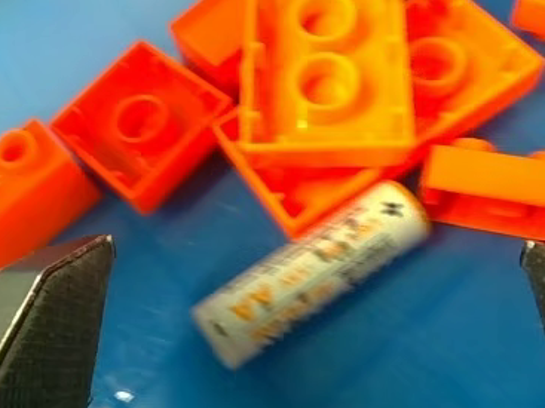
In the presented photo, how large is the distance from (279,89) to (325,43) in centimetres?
1.4

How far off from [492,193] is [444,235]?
0.70 inches

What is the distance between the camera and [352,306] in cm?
12.6

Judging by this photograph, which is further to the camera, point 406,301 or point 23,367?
point 406,301

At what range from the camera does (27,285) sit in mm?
71

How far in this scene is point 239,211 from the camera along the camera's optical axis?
140mm

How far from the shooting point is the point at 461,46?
137mm

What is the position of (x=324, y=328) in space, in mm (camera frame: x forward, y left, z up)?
(125, -11, -27)

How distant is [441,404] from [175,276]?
0.06 m

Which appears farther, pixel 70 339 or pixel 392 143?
pixel 392 143

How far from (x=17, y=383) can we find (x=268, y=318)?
0.06 metres

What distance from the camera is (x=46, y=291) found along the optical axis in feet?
0.23

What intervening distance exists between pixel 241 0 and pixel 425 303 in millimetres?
83

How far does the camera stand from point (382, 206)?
0.400 feet

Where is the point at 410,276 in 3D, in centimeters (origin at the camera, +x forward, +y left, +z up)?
(12.8, -3.0, -1.6)

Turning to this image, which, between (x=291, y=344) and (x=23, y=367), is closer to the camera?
(x=23, y=367)

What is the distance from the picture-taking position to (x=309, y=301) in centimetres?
11.9

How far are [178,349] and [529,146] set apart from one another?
9.2 centimetres

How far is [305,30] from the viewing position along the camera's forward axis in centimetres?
13.2

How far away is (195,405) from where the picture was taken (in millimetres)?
120

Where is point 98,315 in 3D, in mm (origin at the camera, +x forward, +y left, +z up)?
(91, 28, -18)
